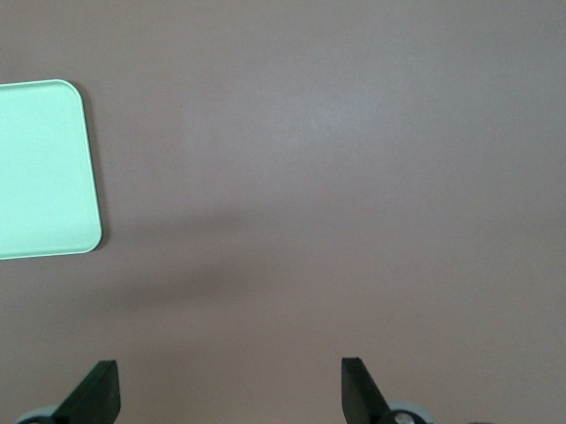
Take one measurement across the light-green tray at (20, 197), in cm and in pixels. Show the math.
Real size ~ 26.8 cm
Edges: (8, 84), (21, 257)
Apparent size = sqrt((21 - 8)**2 + (257 - 84)**2) = 173 px
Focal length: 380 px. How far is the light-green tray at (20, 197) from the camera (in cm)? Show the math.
Distance = focal length * real size / apparent size = 380 * 26.8 / 173 = 58.9 cm
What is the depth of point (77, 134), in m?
0.576
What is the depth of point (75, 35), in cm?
55.3
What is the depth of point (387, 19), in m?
0.540
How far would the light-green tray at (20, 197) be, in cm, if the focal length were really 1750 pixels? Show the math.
Distance = focal length * real size / apparent size = 1750 * 26.8 / 173 = 271.1 cm
